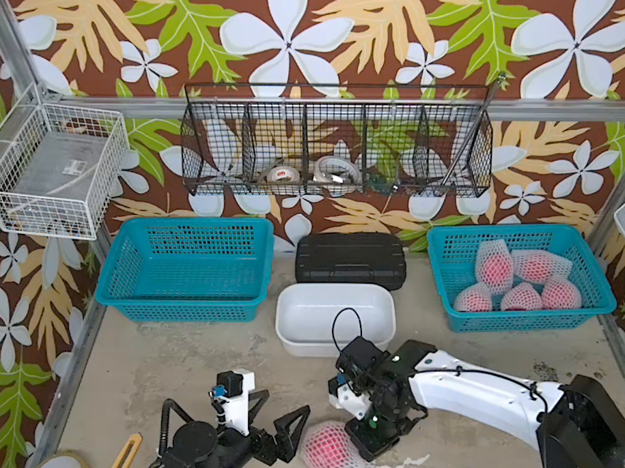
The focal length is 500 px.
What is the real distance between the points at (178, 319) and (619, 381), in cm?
93.2
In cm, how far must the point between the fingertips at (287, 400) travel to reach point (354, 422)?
11.4
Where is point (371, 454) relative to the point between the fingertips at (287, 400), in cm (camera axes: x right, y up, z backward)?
13.3, -7.3, 4.8
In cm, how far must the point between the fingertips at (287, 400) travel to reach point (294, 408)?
17.0
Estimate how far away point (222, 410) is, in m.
0.706
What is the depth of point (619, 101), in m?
0.955
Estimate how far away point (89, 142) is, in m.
0.954
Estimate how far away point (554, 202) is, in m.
1.151
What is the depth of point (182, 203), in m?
1.155
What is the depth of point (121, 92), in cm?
94.2
